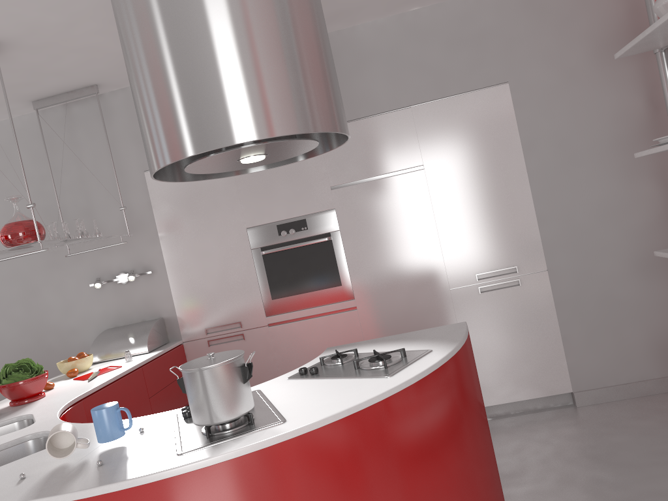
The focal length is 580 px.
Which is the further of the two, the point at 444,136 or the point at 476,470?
the point at 444,136

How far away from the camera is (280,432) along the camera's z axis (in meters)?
1.52

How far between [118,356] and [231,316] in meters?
0.74

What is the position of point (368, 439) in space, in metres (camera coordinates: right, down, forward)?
(0.10, 0.53, 1.63)

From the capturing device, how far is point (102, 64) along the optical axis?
3342 mm

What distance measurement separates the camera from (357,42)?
142 inches

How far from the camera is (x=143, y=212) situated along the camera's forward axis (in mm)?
3863

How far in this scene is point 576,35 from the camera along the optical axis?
344 cm

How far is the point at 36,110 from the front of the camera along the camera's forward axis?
372 centimetres

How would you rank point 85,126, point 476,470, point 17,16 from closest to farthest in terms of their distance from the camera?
point 476,470 < point 17,16 < point 85,126

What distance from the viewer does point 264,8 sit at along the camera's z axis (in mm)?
1578

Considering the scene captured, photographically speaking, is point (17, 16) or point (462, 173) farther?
point (462, 173)

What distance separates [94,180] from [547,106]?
296 cm

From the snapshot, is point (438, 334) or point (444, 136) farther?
point (444, 136)

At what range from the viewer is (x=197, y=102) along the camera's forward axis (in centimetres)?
156

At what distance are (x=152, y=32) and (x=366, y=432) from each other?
4.13 feet

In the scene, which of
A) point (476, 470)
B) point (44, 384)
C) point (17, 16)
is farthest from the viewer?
point (44, 384)

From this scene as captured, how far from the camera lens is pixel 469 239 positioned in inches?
141

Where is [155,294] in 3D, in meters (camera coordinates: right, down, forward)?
(-1.20, 0.30, 3.89)

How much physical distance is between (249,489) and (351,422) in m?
0.32

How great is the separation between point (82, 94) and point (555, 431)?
3506 mm

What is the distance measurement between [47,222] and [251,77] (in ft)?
9.77

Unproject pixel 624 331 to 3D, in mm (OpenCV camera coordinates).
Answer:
(1761, 488, 3505)
